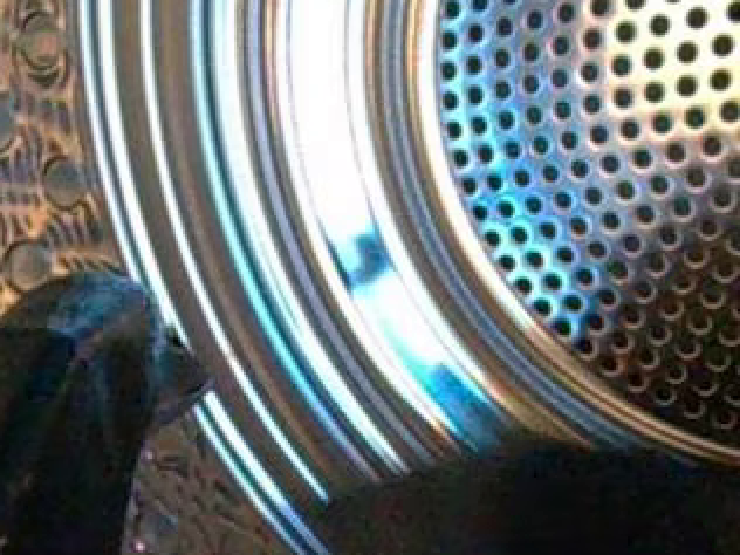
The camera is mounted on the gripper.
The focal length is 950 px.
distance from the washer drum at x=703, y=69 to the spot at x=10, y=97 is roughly 275 millimeters
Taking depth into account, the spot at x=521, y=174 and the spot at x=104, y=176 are 184 millimeters apart.
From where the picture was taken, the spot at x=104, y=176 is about 409 millimeters away.
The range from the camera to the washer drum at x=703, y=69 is 384 millimeters.
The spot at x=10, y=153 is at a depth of 373 millimeters.
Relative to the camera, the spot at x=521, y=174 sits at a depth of 429 millimeters.
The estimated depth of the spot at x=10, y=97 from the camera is 371 millimeters.
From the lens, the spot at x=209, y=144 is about 416 millimeters away.
